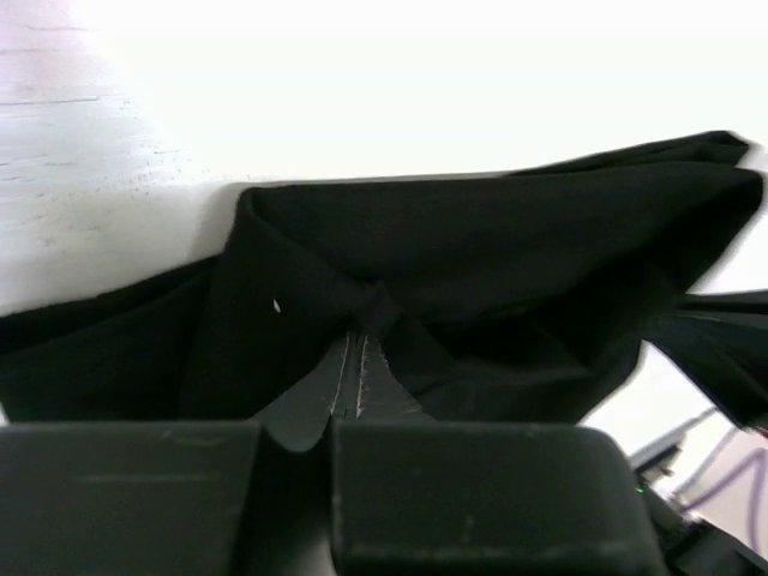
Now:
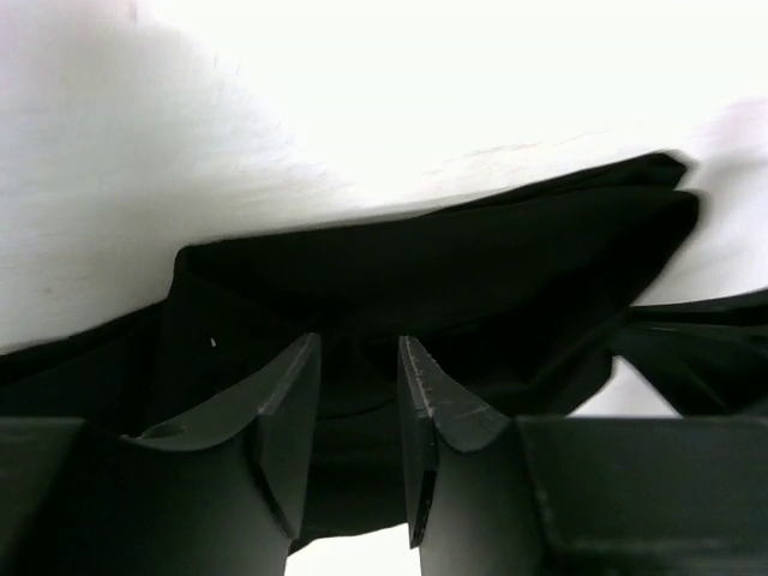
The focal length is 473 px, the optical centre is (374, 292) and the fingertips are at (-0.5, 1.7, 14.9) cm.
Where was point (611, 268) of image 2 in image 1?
[664, 254]
